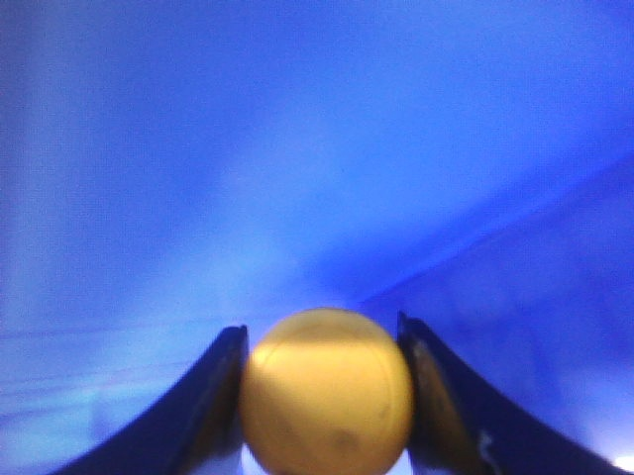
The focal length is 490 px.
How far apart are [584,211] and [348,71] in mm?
89

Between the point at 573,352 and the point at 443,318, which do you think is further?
the point at 443,318

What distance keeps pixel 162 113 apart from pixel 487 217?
0.324 feet

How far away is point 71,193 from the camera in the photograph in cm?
8.7

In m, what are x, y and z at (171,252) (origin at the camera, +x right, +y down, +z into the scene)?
(-0.034, 0.006, 0.116)

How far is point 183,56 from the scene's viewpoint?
0.07 metres

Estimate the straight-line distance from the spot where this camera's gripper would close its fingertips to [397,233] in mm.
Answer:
41

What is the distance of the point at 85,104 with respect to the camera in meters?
0.07

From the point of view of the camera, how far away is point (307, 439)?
0.304 feet

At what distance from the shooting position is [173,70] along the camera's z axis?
0.07 metres

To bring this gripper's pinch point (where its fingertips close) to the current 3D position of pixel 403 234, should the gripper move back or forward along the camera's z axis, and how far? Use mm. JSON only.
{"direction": "forward", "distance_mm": 21}

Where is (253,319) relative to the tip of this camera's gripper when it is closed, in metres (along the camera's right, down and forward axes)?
(-0.026, 0.003, 0.066)

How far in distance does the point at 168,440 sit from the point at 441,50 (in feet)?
0.23

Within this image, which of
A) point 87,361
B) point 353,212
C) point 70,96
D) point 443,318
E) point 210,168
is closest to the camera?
point 70,96

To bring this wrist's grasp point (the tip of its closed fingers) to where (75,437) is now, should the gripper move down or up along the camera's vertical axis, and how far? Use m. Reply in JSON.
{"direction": "down", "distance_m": 0.072}

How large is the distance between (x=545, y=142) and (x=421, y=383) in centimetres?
5.8

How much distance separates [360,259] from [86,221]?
7.9cm

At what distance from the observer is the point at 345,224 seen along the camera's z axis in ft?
0.40

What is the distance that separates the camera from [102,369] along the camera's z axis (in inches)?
8.02

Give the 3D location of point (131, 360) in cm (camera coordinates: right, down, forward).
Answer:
(-7.5, 5.5, 20.1)

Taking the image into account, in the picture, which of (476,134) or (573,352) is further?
(573,352)

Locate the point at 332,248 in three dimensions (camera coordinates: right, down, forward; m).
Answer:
(0.005, 0.006, 0.137)

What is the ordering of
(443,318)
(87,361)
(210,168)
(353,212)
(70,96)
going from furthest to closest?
1. (87,361)
2. (443,318)
3. (353,212)
4. (210,168)
5. (70,96)

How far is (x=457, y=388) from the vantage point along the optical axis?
82 millimetres

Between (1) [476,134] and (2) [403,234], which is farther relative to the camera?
(2) [403,234]

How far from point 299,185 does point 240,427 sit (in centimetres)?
5.0

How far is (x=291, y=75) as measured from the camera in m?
0.07
